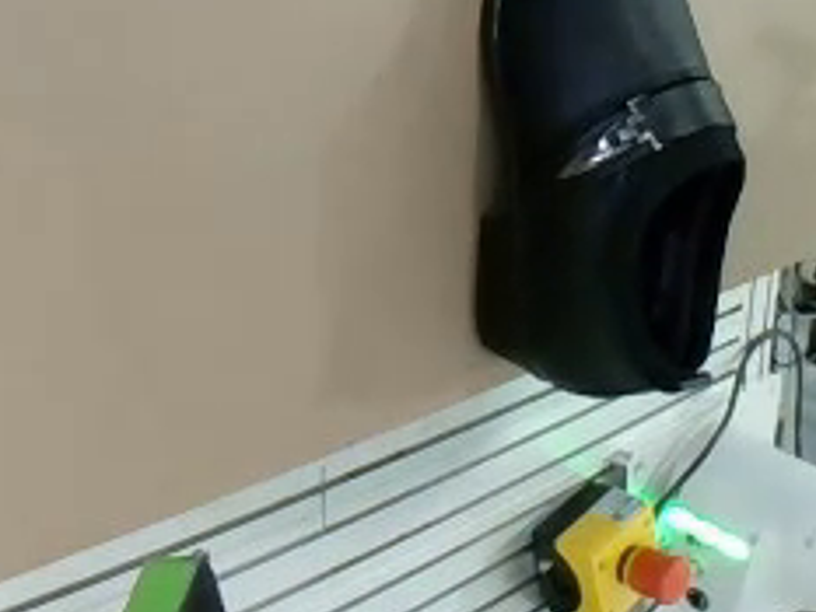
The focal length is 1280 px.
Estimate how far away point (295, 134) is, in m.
0.47
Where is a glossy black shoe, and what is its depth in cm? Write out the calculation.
Position in the image: (614, 134)
Edges: (489, 82), (717, 88)
Apparent span = sqrt((717 - 489)^2 + (88 - 82)^2) = 228 px
Real span ≈ 9.6 cm
Distance = focal length * real span / apparent span = 1280 * 9.6 / 228 = 53.9 cm
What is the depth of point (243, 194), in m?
0.45
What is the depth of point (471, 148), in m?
0.55
